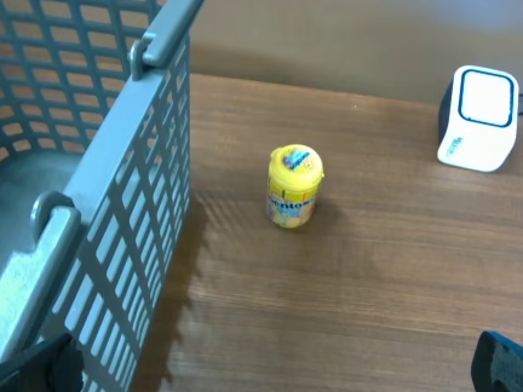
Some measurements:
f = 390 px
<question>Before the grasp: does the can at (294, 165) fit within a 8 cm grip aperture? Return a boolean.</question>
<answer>true</answer>
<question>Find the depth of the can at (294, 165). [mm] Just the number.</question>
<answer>406</answer>
